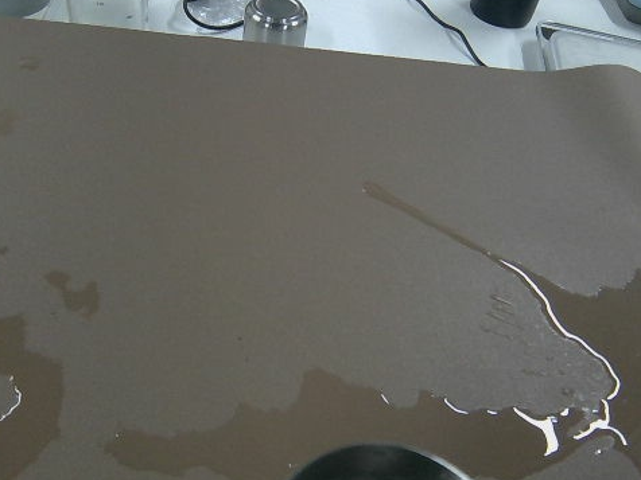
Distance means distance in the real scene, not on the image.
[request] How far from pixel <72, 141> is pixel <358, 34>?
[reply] ~40.1 centimetres
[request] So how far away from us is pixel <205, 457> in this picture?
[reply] ~22.8 centimetres
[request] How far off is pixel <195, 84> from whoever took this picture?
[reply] ~38.1 centimetres
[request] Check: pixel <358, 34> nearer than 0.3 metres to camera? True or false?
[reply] false
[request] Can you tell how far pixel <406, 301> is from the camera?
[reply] ~29.2 centimetres
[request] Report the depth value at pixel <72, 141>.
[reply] ~33.0 centimetres
